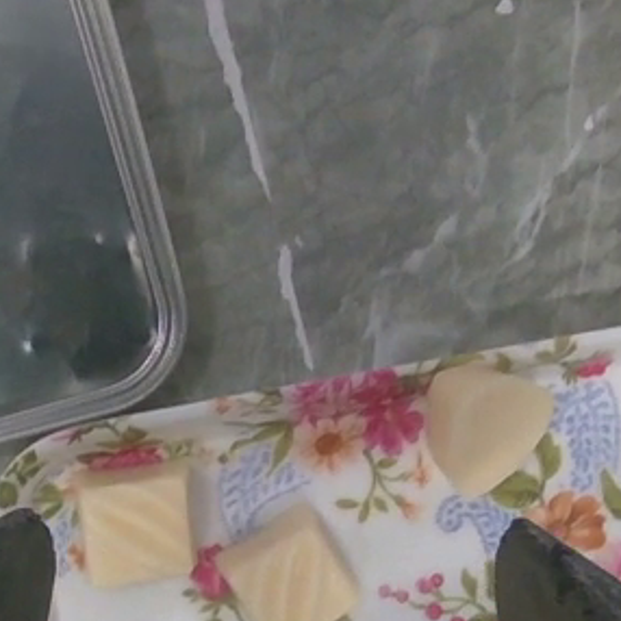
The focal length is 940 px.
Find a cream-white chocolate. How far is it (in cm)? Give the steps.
Location: (287, 576)
Endpoints: (242, 607), (335, 551)
Size in the image = sqrt((335 - 242)^2 + (607 - 551)^2) = 109 px
Real size ≈ 2.5 cm
Distance from the camera = focal length * real size / size in the image = 940 * 2.5 / 109 = 21.6 cm
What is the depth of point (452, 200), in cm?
23.1
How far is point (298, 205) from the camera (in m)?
0.224
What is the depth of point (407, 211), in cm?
22.9
